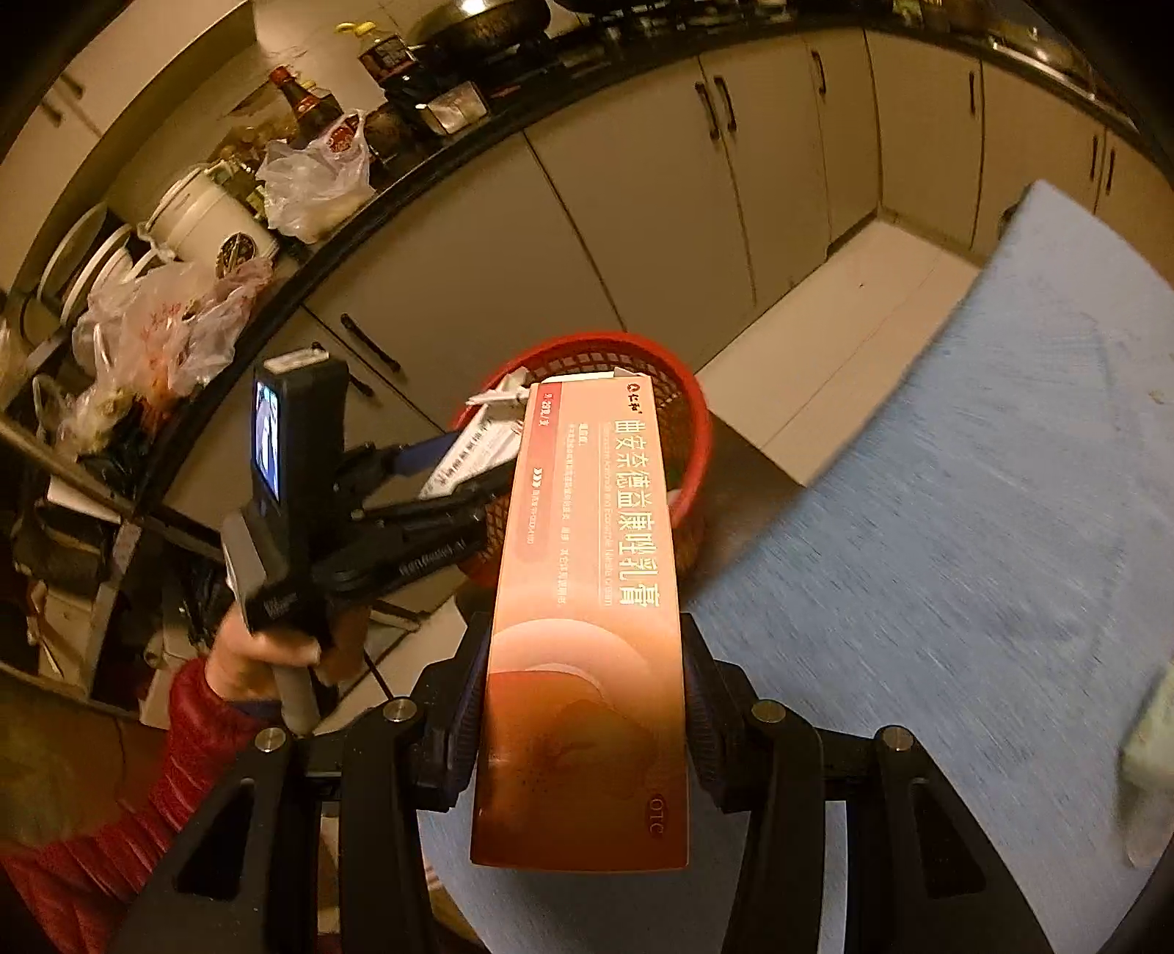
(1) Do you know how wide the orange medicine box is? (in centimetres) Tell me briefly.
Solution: Probably around 4 cm.
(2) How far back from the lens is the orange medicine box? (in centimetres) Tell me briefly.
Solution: 10 cm from the camera.
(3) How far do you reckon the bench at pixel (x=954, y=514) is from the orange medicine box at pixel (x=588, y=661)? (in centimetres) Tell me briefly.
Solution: Straight line: 15 cm.
